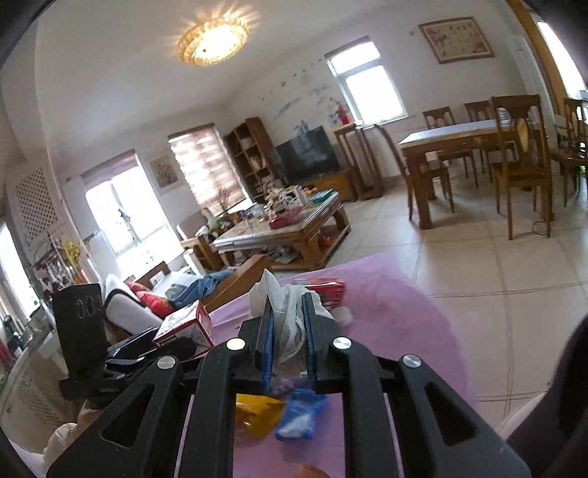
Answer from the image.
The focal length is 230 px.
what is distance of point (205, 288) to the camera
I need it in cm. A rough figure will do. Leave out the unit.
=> 115
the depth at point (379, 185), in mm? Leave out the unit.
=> 3246
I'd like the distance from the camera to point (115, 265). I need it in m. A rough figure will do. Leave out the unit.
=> 2.83
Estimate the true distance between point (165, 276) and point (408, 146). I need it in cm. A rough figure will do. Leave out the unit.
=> 332
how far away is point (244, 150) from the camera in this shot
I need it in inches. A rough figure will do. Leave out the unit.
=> 175
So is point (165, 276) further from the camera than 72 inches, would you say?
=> Yes
